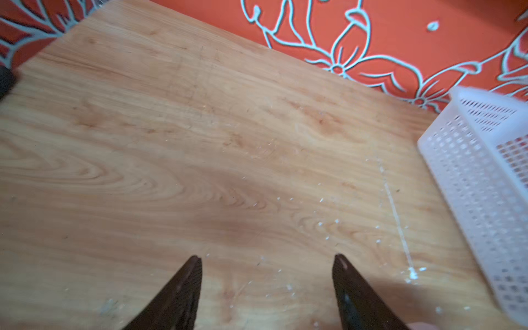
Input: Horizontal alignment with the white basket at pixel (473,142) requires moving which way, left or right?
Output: Right.
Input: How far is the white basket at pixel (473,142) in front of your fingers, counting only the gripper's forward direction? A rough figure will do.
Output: Around 7 in.
